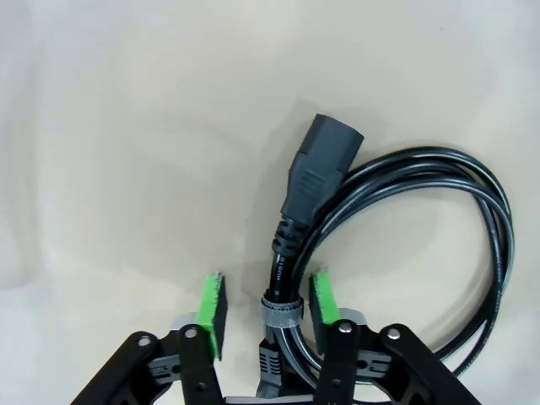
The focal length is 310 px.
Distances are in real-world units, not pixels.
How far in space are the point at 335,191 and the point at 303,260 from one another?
34mm

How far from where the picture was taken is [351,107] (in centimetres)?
13.0

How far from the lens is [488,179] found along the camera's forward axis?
132 mm

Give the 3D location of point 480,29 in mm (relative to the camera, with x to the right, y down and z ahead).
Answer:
(114, -96, 116)

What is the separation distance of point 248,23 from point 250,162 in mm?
64

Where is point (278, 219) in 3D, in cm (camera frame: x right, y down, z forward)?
(0.4, 0.6, 14.5)

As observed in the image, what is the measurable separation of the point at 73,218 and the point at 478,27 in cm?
24.6

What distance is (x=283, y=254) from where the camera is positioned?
13.4cm

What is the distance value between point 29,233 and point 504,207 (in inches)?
11.02

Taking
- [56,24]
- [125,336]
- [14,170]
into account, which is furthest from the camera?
[125,336]

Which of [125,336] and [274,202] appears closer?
[274,202]

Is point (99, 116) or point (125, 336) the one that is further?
point (125, 336)

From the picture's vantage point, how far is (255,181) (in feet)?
0.459

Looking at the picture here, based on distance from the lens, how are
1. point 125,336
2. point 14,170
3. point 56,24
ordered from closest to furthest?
point 56,24 → point 14,170 → point 125,336

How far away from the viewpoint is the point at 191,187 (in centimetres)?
14.0

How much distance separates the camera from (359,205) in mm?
133

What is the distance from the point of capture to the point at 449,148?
0.136 meters

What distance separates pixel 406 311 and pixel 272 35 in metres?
0.166

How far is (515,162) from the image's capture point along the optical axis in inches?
5.41

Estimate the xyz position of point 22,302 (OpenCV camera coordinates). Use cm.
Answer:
(-18.0, 6.9, 16.2)

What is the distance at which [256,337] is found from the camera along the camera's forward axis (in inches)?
6.53

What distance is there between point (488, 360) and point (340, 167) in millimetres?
220
